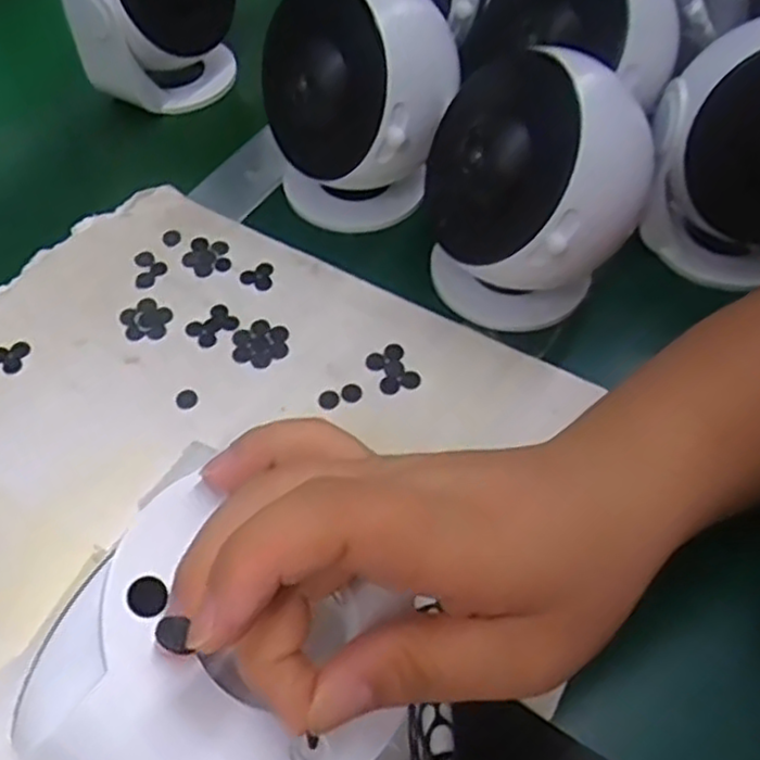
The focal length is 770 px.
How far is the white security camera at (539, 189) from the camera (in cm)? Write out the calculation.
Edges: (537, 46), (537, 330)
Actual size ≈ 13.8 cm
Apparent size = 330 − 46 = 284 px
Depth = focal length × actual size / apparent size = 770 × 13.8 / 284 = 37.4 cm
